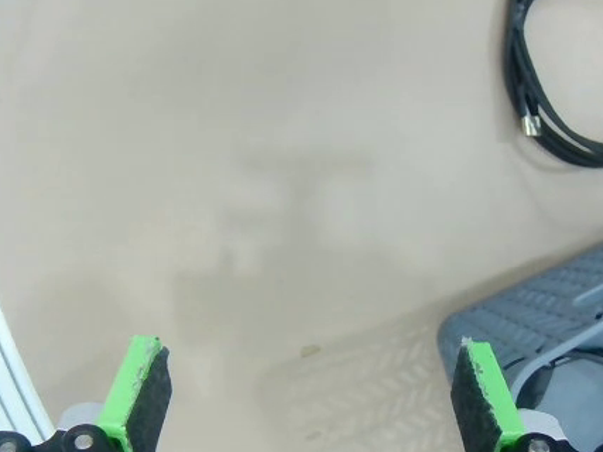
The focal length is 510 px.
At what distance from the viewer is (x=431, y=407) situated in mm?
322

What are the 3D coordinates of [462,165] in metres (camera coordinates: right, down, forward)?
(0.102, -0.038, 0.315)

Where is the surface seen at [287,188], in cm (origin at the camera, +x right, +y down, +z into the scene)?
(-0.9, -2.3, 31.0)

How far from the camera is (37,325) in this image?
1.003ft

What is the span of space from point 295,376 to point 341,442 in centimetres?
5.7

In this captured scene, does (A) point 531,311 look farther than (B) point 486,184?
No

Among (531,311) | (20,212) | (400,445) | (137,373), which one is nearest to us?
(137,373)

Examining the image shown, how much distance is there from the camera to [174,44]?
0.301m

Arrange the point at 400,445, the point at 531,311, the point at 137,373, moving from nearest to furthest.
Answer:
the point at 137,373, the point at 531,311, the point at 400,445

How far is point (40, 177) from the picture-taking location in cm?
30.1

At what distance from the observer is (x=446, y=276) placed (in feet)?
1.044

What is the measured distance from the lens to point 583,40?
0.315m

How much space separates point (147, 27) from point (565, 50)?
0.936ft

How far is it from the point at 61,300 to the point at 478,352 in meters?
0.275

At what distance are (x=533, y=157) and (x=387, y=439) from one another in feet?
0.704

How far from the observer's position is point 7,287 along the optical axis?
0.995 feet

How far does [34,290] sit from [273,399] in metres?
0.171

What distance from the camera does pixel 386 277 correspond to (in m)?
0.316

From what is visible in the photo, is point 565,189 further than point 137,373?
Yes

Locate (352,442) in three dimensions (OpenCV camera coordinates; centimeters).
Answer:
(3.1, 14.5, 32.0)

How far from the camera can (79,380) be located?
0.309 meters

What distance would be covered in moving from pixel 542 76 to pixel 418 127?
0.329ft

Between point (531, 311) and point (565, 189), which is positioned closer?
point (531, 311)
